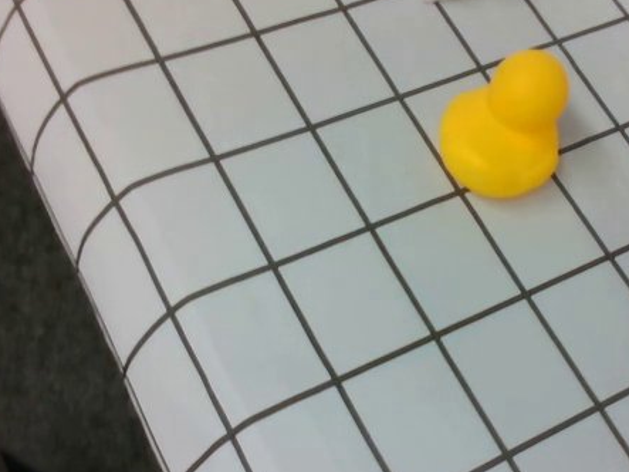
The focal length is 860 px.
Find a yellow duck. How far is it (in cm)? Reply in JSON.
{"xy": [506, 127], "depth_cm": 38.1}
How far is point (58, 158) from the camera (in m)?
0.38
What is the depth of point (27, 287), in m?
1.21
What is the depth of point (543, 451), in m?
0.36
